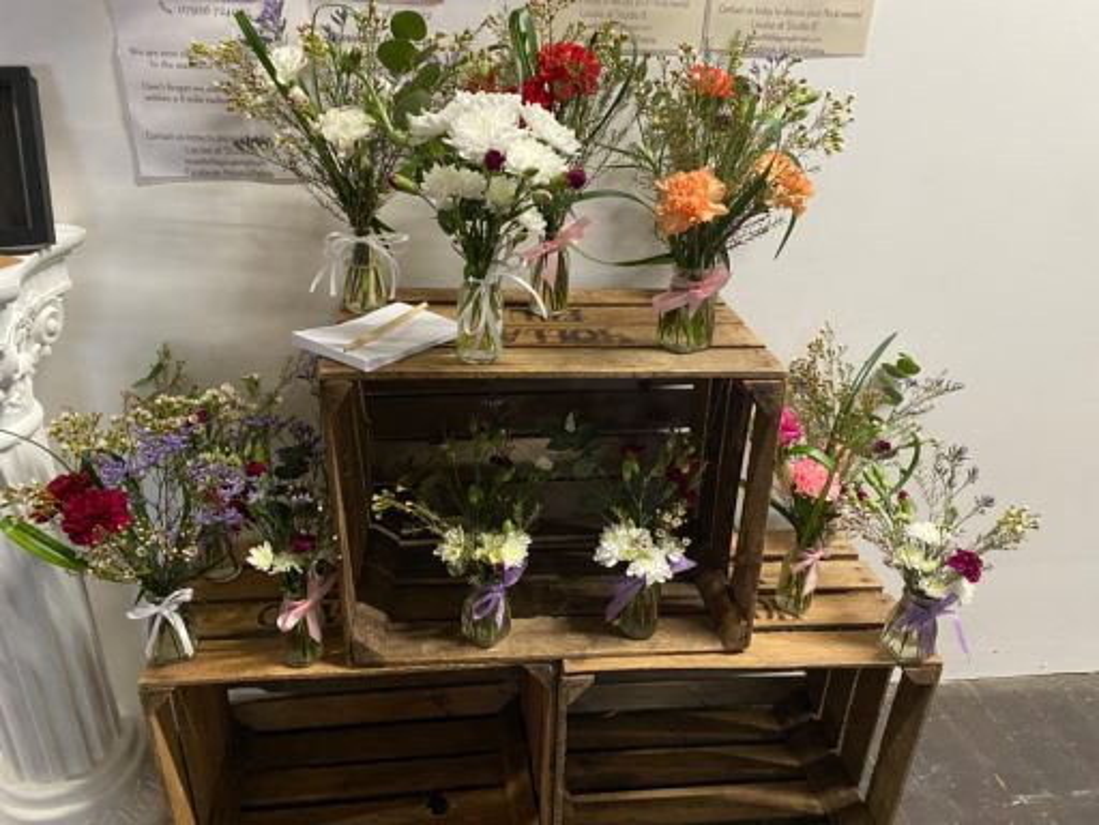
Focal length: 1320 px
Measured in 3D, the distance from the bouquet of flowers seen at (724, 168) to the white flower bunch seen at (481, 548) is 0.5 m.
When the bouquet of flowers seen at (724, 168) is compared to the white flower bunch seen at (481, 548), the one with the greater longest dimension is the bouquet of flowers.
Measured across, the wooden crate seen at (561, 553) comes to 0.5 m.
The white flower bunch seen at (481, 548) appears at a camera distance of 1.4 m.
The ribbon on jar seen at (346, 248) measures 0.1 m across.
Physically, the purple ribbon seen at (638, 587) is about 0.1 m in length.
